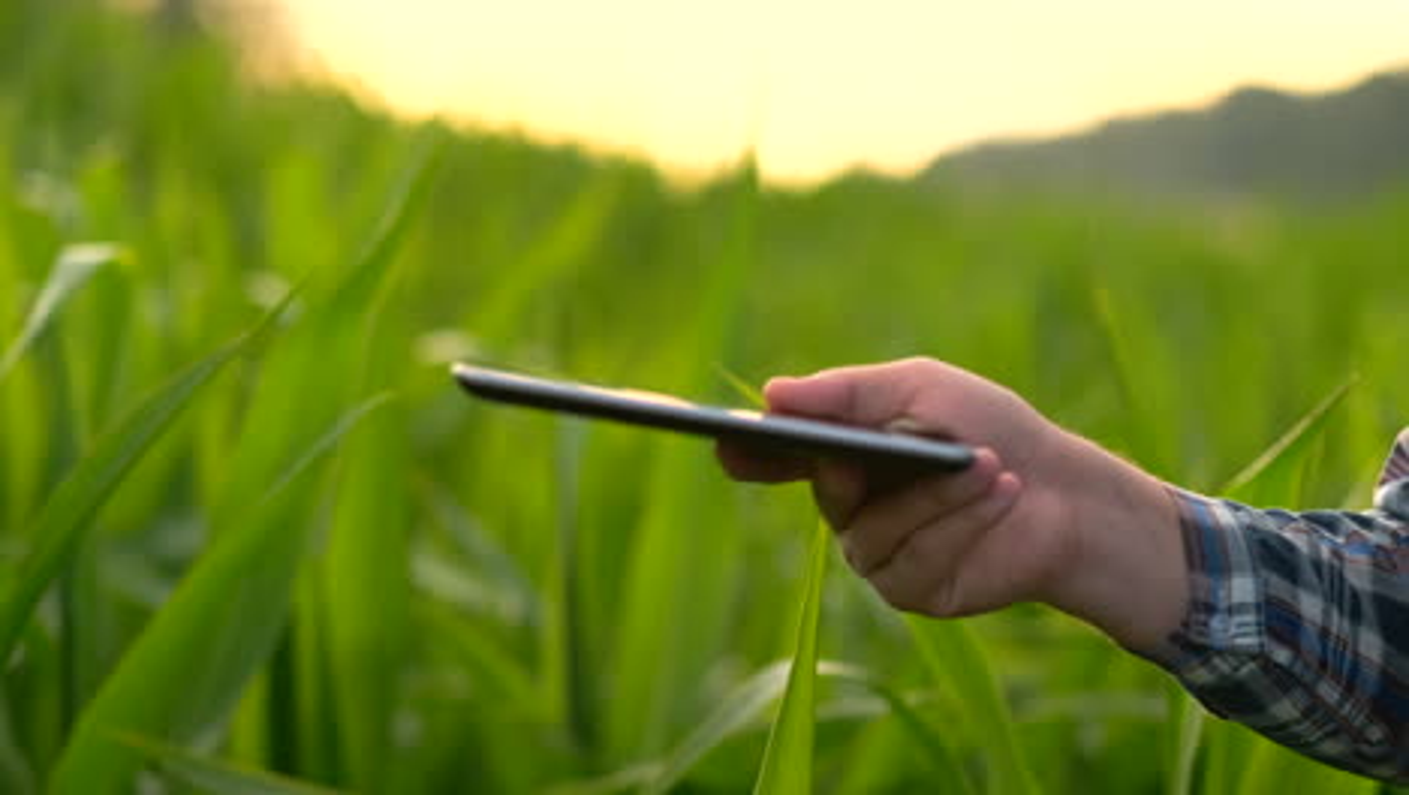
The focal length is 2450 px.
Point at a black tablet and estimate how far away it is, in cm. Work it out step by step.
Pixel: (718, 420)
Endpoints: (453, 371), (970, 462)
Span in the image = √((970 - 453)² + (462 - 371)²) = 525 px
Real span ≈ 19.0 cm
Distance = focal length × real span / span in the image = 2450 × 19.0 / 525 = 88.7 cm
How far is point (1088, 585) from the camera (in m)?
0.957
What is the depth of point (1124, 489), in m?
0.964
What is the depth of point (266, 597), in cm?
130.3
